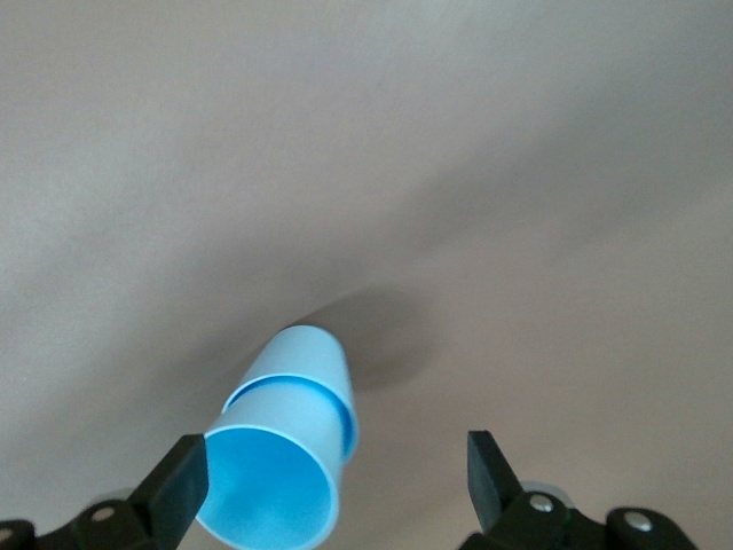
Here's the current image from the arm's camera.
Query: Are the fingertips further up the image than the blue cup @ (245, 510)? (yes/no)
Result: Yes.
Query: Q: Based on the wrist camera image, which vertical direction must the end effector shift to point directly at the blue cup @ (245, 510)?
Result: In image space, the end effector points at the blue cup @ (245, 510) after moving down.
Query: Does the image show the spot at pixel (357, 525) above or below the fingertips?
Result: The spot at pixel (357, 525) appears below the fingertips in the image.
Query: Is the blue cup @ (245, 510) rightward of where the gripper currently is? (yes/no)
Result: no
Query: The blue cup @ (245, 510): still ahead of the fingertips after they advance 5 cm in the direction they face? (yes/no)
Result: no
